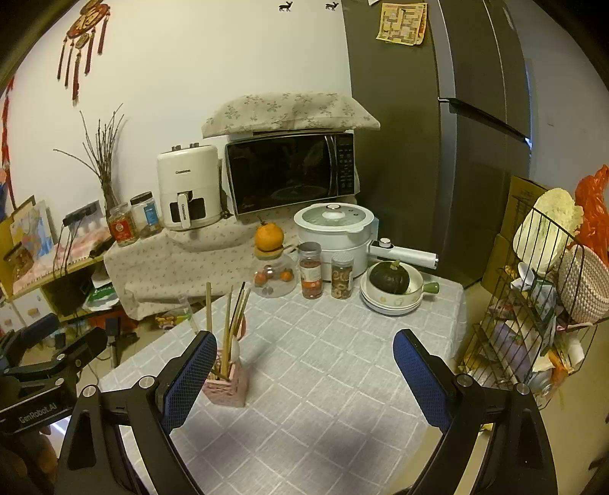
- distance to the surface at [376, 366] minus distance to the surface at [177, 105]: -0.277 m
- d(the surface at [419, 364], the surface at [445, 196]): 0.740 m
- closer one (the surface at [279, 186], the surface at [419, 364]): The surface at [419, 364]
